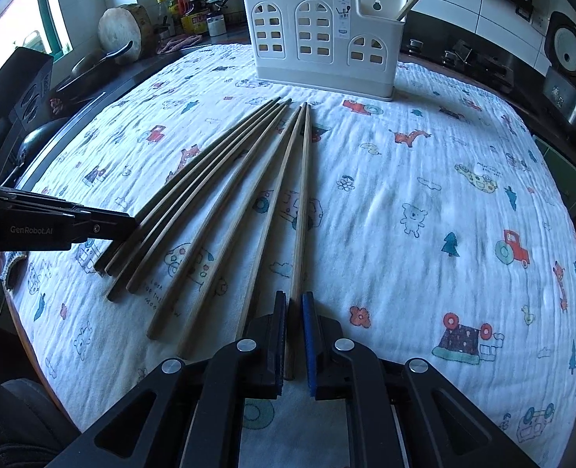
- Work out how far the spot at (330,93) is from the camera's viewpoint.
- The depth of the spot at (330,93) is 25.5cm.
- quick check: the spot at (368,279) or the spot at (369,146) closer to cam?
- For the spot at (368,279) versus the spot at (369,146), closer to the camera is the spot at (368,279).
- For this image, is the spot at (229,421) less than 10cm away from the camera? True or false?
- true
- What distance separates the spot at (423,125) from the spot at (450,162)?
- From the spot at (423,125) to the spot at (450,162) it is 6.0cm.
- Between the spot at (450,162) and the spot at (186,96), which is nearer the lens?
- Of the two, the spot at (186,96) and the spot at (450,162), the one nearest the camera is the spot at (450,162).
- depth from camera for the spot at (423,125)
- The distance between the lens and the spot at (423,125) is 21.3cm.
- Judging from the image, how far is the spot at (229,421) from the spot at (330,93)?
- As the crow flies, the spot at (229,421) to the spot at (330,93) is 30.8cm.
